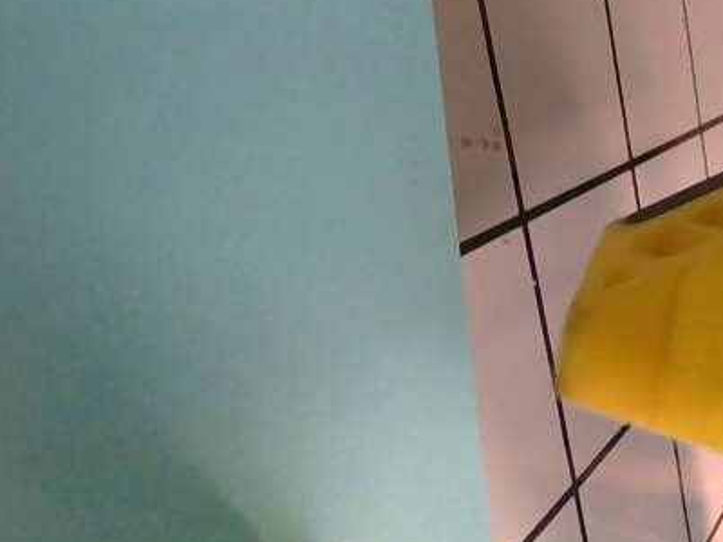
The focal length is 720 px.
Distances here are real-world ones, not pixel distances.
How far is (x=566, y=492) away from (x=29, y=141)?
0.215 meters

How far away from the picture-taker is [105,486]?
4.69 inches

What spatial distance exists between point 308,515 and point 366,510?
0.068 feet

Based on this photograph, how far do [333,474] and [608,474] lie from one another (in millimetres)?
162

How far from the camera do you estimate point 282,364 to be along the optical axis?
0.501 ft

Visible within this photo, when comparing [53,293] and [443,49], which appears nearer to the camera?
[53,293]

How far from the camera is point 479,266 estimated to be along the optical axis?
0.221 m

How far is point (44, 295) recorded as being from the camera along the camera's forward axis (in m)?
0.115

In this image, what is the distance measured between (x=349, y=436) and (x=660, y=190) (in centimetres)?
23.5

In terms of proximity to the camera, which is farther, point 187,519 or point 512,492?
point 512,492

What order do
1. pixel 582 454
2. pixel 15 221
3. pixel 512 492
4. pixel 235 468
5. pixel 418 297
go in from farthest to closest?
pixel 582 454
pixel 512 492
pixel 418 297
pixel 235 468
pixel 15 221

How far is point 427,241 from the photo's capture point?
0.656 feet

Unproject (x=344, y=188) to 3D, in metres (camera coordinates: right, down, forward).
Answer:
(-0.004, -0.019, 0.174)

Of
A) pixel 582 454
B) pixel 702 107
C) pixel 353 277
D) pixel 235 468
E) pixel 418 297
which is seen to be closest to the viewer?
pixel 235 468

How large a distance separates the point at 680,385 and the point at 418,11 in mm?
127

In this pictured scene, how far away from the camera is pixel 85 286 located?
12.0cm

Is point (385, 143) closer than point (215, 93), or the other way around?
point (215, 93)

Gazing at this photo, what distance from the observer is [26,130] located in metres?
0.116

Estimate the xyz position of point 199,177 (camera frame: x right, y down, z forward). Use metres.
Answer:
(-0.032, -0.018, 0.140)

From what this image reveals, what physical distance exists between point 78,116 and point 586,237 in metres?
0.206

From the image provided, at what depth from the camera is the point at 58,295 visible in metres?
0.117

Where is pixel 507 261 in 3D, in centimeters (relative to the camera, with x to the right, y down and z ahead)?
(4.6, -0.3, 23.4)

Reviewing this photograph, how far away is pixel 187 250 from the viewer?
5.37 inches
